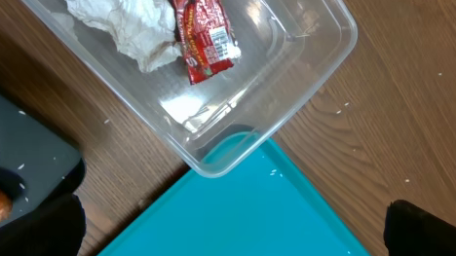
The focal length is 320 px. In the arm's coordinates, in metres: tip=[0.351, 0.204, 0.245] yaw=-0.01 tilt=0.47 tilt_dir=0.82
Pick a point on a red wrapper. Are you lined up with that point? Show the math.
Red wrapper: pixel (209, 44)
Where the gripper would land: (157, 104)
Error right in the image ≈ 0.050 m
Error up in the image ≈ 0.063 m
Image right, in the arm's axes = (cos(yaw), sin(yaw)) = (cos(-0.01), sin(-0.01)) = (1.000, -0.010)
Image up, in the arm's axes = (-sin(yaw), cos(yaw)) = (0.010, 1.000)
Move = error right × image right + error up × image up = 0.050 × (1.000, -0.010) + 0.063 × (0.010, 1.000) = (0.051, 0.062) m
New position = tip + move = (0.351, 0.204) + (0.051, 0.062) = (0.402, 0.266) m
Length of the move = √(0.051² + 0.062²) = 0.080 m
Lined up (within 0.02 m)? 0.080 ≥ 0.02, so no
